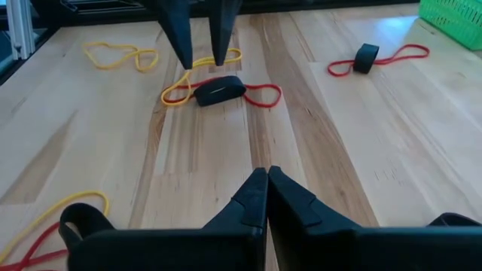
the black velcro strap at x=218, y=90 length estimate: 54 millimeters.
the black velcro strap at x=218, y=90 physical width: 26 millimeters.
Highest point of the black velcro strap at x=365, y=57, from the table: 21 millimeters.
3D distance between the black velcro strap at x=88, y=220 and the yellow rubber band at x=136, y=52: 266 millimeters.
